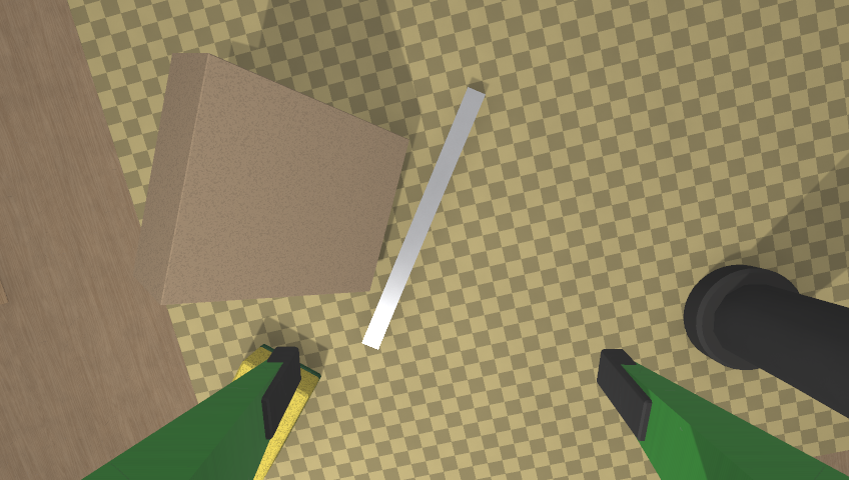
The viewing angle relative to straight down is 7 degrees.
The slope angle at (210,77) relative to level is 53 degrees.
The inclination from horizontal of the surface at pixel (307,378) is 89 degrees.
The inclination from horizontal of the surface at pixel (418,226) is 0 degrees.
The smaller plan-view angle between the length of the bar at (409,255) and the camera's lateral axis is 67 degrees.
